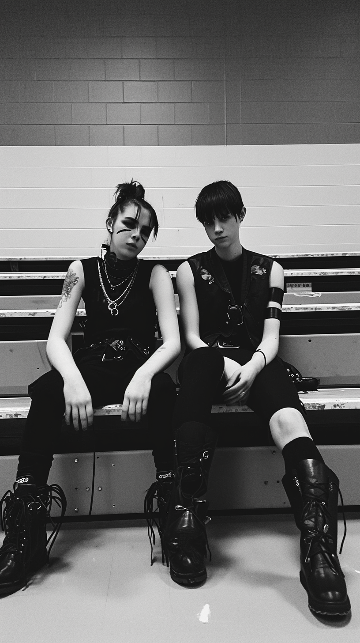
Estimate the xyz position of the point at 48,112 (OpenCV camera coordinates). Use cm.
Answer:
(-104, -166, 369)

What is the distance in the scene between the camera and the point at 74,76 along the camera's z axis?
146 inches

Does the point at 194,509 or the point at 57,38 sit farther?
the point at 57,38

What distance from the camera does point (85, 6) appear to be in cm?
369

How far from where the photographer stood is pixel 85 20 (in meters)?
3.69

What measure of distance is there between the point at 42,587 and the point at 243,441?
2.30ft

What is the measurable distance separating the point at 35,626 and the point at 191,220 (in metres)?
3.24

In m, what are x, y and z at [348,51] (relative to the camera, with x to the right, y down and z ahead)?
(1.36, -2.19, 3.77)

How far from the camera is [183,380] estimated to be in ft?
4.03

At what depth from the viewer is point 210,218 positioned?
1524 mm

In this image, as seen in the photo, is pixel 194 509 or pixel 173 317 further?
pixel 173 317

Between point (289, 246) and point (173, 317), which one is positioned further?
point (289, 246)

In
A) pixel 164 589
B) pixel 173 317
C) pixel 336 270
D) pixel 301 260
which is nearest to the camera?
pixel 164 589

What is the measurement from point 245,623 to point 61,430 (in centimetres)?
68

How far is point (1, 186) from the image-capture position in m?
3.69

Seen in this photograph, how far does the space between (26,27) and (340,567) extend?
4.19 meters

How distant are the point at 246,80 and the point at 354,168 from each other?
3.69 ft

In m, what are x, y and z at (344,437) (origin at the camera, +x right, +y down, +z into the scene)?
(0.52, 0.36, 1.45)

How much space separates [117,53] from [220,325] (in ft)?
10.2

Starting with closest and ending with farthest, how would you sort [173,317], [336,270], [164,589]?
[164,589]
[173,317]
[336,270]

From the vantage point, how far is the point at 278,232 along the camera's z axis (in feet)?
12.5

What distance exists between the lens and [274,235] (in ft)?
12.5

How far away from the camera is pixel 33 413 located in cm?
120
